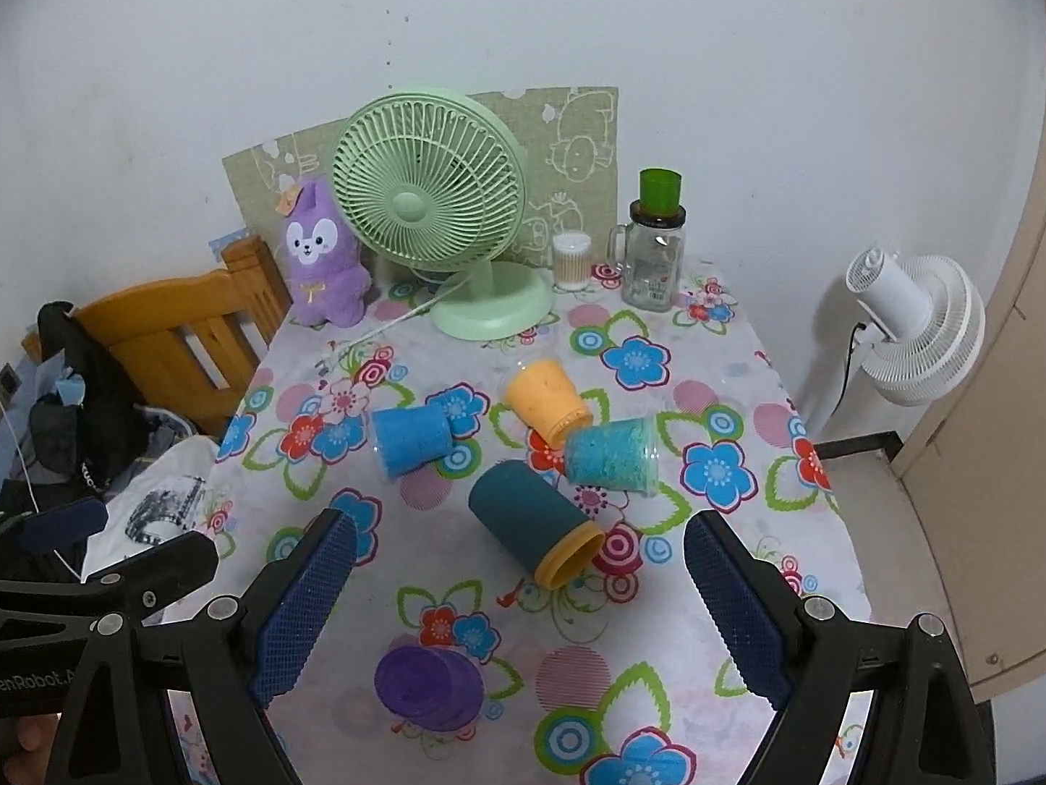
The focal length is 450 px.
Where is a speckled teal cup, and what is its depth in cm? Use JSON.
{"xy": [614, 452], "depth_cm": 36.7}
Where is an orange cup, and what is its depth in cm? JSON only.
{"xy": [549, 399], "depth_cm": 42.1}
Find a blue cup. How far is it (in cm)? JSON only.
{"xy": [411, 439], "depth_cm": 40.7}
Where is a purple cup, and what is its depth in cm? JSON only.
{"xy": [427, 687], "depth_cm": 22.9}
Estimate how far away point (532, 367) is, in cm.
43.2
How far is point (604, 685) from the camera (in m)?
0.283
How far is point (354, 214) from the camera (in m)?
0.425
